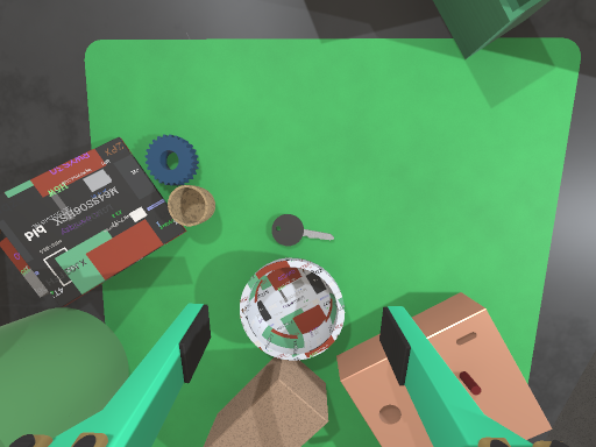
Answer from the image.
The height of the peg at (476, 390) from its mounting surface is 1.3 cm.
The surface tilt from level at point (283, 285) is 0 degrees.
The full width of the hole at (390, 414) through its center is 1.6 cm.
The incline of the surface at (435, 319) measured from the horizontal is 90 degrees.
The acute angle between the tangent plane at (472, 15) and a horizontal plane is 90 degrees.
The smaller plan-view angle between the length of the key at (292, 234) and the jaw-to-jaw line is 10 degrees.
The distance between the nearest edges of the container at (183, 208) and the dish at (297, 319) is 5.6 cm.
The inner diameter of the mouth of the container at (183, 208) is 2.7 cm.
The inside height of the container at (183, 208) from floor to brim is 1.3 cm.
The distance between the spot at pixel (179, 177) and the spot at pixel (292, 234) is 9.8 cm.
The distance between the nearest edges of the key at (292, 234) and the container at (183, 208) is 4.8 cm.
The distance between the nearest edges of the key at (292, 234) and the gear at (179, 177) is 7.3 cm.
